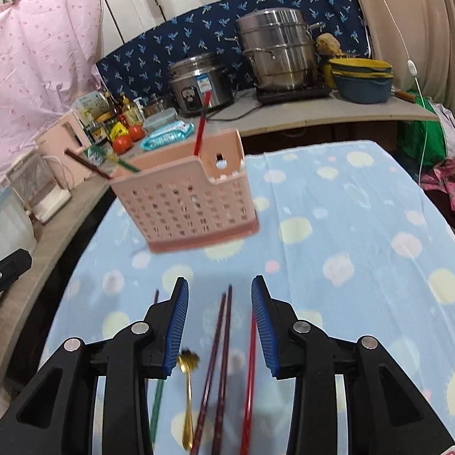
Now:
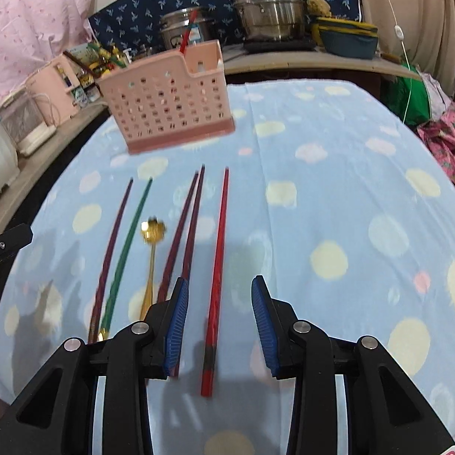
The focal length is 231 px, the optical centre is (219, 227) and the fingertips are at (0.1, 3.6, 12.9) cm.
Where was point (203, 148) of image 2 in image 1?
[228, 259]
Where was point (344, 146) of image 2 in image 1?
[370, 251]
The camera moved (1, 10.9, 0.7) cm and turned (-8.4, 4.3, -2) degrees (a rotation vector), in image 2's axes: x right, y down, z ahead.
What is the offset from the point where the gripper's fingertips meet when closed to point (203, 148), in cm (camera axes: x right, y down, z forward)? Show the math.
Same point in image 1: (228, 259)
Lens distortion: small
Without the rotation = (228, 259) rotated by (8.4, -4.3, 2) degrees = (210, 225)
Shift in y = 225 - 148 = 77 px
Pixels from centre = 225 - 227 = -2 px
Depth = (focal length × move down - pixels from centre × move ahead) / shift = (231 × 10.9 - (-2) × 0.7) / 77 = (2517.9 - (-1.4)) / 77 = 2519.3 / 77 = 32.7 cm
Right of the camera ≈ -2.3 cm
Down from the camera ≈ -11.6 cm
From the fingertips = (right, down, depth) - fingertips = (-2.3, -11.6, 32.7) - (0.1, 3.6, 12.9) = (-2.4, -15.2, 19.8) cm
Between the fingers? no
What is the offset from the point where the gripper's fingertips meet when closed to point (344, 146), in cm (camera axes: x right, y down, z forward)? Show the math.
Same point in image 1: (370, 251)
Lens distortion: too large to triangulate
Depth by eye ≈ 26.3 cm
Right of the camera ≈ 16.8 cm
Down from the camera ≈ -10.9 cm
From the fingertips = (right, down, depth) - fingertips = (16.8, -10.9, 26.3) - (0.1, 3.6, 12.9) = (16.7, -14.5, 13.4) cm
Between the fingers? no
